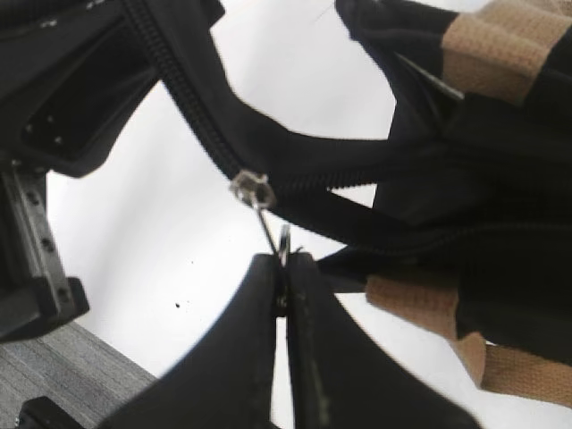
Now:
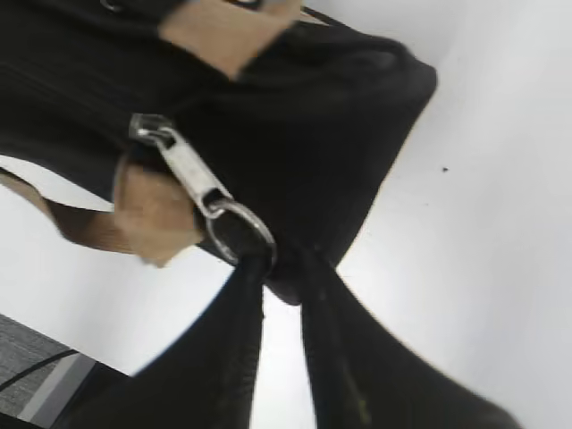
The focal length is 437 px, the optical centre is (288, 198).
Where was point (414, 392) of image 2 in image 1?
on the gripper
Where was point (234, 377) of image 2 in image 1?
on the gripper
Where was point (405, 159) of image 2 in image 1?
out of view
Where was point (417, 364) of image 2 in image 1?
on the gripper
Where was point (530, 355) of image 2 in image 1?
out of view
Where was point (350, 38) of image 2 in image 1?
out of view
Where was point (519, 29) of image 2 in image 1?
out of view
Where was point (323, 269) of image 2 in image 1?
on the gripper
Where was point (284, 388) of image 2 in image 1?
out of view
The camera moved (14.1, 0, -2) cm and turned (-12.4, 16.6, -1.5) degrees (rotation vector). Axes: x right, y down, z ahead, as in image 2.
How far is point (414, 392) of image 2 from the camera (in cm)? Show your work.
Match in image 1: it moves with the camera, so can't triangulate
Depth ≈ 6.2 cm
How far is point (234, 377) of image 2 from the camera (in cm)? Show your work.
Match in image 1: it moves with the camera, so can't triangulate
Depth ≈ 6.7 cm
